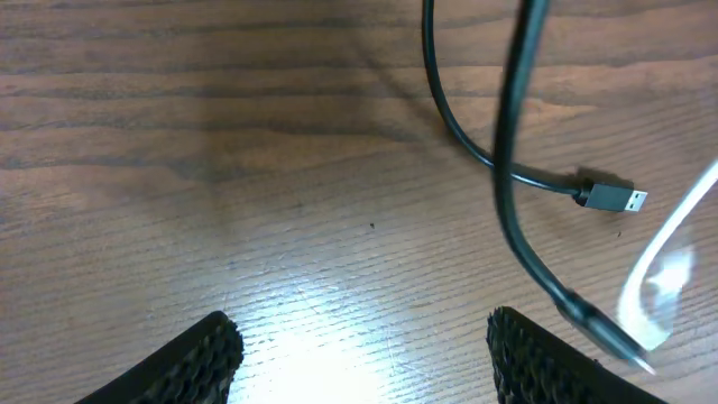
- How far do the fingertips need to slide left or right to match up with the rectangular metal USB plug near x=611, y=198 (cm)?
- That's 13.2 centimetres right.
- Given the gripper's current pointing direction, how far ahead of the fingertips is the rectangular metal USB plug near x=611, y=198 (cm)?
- About 10.1 centimetres.
